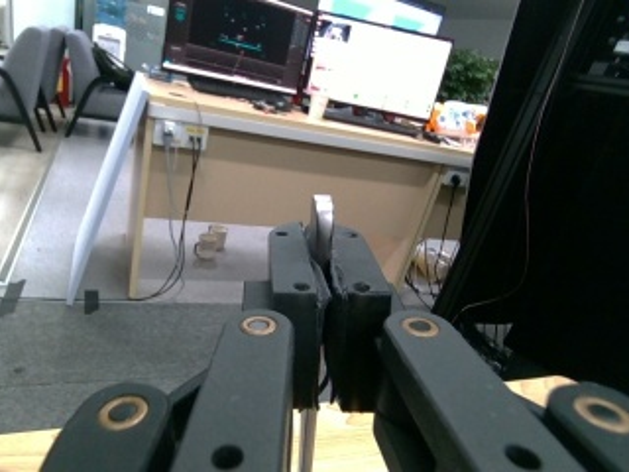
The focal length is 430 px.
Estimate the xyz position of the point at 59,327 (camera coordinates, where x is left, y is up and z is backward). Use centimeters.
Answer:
(81.7, -29.4, -129.3)

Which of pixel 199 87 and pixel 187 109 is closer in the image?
pixel 187 109

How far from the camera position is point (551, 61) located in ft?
4.229

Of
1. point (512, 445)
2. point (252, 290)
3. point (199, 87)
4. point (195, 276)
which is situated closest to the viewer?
point (512, 445)

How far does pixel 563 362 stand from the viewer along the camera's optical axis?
1.386 metres

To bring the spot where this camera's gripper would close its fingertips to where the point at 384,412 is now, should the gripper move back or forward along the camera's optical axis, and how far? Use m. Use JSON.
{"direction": "back", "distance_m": 0.034}

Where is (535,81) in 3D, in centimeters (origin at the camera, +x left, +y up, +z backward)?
(-65.6, 46.2, -133.4)

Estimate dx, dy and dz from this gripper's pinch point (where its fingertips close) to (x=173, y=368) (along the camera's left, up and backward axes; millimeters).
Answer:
(430, -399, -1157)

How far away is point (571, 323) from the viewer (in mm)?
1358

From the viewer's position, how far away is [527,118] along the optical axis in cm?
135.5

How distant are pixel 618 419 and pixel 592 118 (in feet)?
4.879

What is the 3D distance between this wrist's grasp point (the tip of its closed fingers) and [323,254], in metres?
0.020

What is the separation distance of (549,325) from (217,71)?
4.917 feet

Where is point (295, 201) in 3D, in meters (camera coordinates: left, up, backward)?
(0.075, 0.131, -1.629)

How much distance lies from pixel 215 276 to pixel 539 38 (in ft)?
4.666

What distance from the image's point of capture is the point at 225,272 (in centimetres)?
189.3

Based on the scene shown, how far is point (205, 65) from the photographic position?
1653 mm

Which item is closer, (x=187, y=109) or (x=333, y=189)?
(x=187, y=109)

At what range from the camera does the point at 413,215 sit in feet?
6.272

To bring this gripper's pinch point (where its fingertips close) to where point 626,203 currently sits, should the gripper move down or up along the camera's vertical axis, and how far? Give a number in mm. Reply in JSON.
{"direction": "up", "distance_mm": 95}

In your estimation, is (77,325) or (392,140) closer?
(77,325)

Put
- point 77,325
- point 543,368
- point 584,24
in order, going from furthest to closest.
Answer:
point 543,368 > point 77,325 > point 584,24

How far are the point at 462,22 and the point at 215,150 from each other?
417.3 centimetres

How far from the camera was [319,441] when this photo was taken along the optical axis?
36.8 centimetres

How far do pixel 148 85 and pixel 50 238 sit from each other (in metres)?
0.874

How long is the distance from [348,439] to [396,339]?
35.1 centimetres

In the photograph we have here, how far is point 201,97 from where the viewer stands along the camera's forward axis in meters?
1.456
